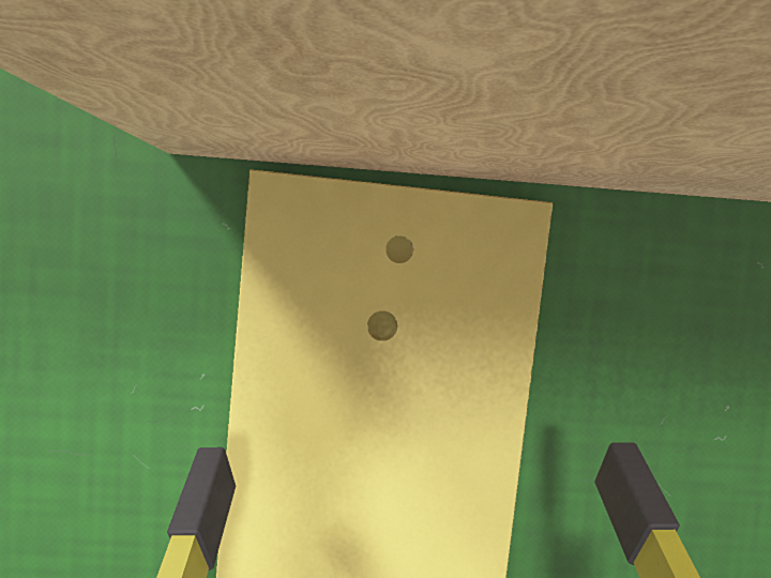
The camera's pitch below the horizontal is 86°.
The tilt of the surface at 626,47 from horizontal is 90°.
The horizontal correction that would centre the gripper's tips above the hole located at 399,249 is 5.8 cm.
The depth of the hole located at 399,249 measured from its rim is 0.5 cm.
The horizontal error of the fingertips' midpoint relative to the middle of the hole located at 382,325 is 3.3 cm.
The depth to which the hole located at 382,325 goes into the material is 0.8 cm.
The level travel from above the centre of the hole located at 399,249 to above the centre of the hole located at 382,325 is 2.7 cm.
